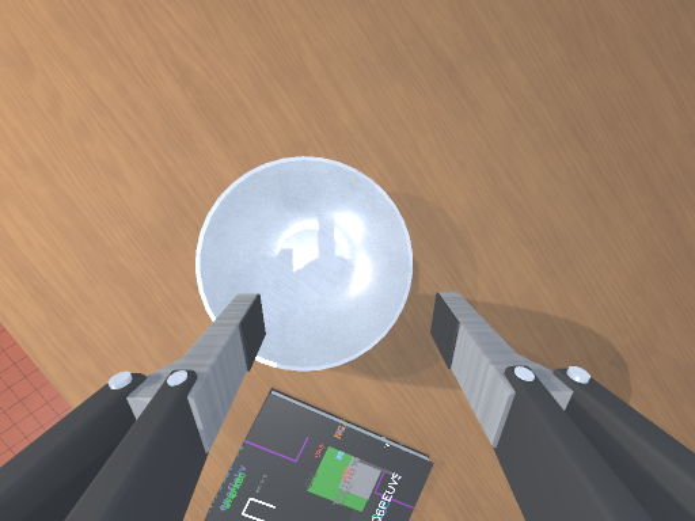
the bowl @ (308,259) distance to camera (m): 0.238
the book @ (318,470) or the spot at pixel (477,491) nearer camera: book @ (318,470)
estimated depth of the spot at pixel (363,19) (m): 0.255
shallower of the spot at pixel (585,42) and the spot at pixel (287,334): spot at pixel (287,334)
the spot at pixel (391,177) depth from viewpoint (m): 0.256
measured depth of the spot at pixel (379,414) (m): 0.249
